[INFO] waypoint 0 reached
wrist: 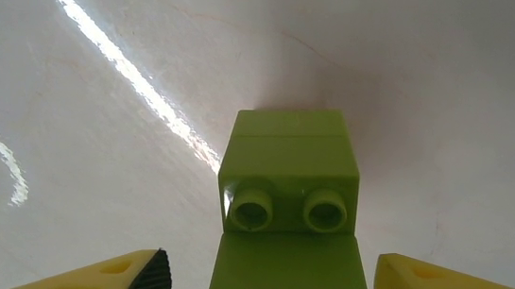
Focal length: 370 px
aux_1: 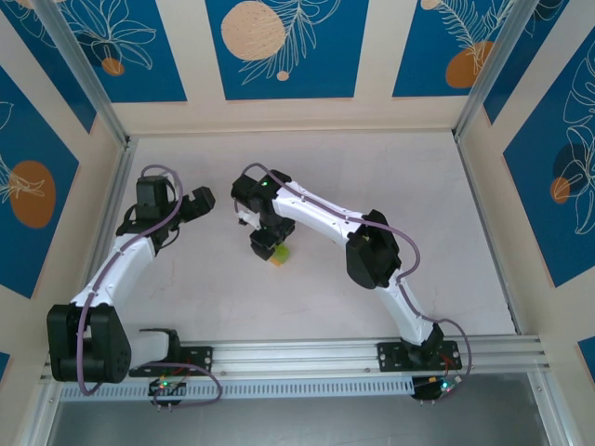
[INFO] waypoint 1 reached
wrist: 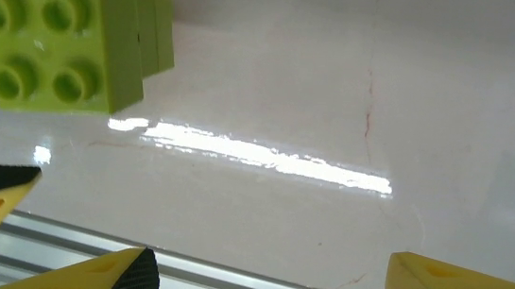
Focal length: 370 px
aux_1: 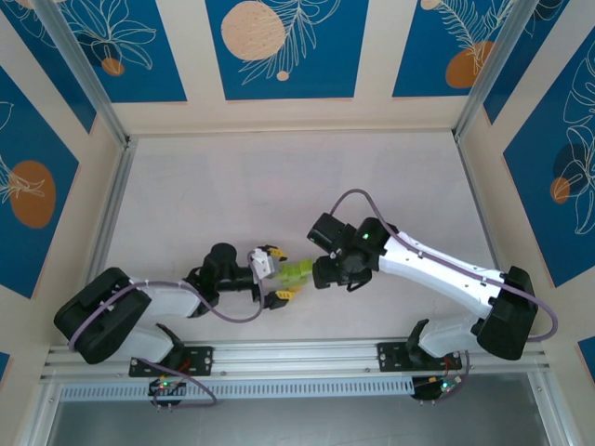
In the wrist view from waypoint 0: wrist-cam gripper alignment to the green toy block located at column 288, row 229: 0.004m to the right; 0.010m up
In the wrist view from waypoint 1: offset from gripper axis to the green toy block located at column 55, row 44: 0.051m to the left; 0.052m up
